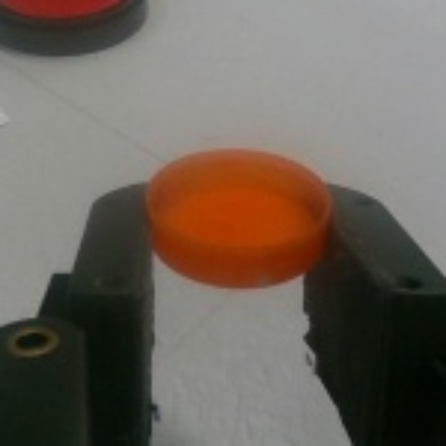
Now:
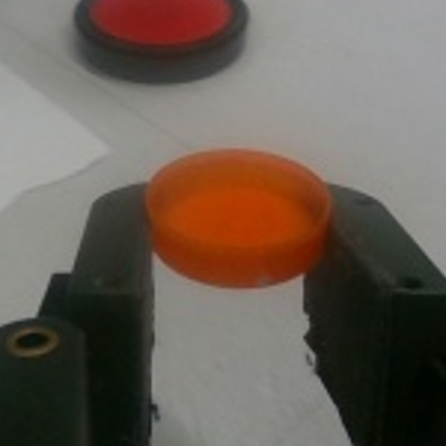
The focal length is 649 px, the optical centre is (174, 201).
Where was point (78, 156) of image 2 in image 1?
out of view
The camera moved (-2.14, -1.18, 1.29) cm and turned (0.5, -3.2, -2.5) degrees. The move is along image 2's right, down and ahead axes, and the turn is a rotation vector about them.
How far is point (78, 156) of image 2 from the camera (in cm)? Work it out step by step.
In image 1: out of view, so can't triangulate
Estimated depth ≈ 21.1 cm
